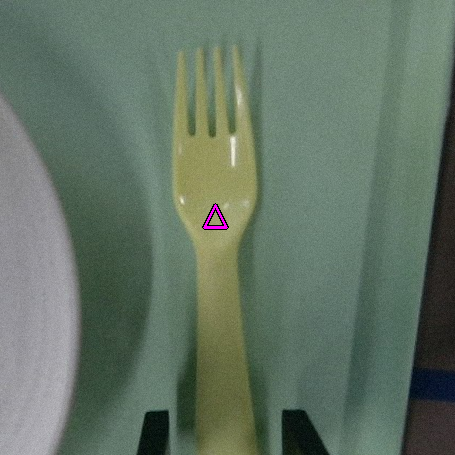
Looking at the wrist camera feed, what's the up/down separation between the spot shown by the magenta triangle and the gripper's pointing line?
2.8 in up
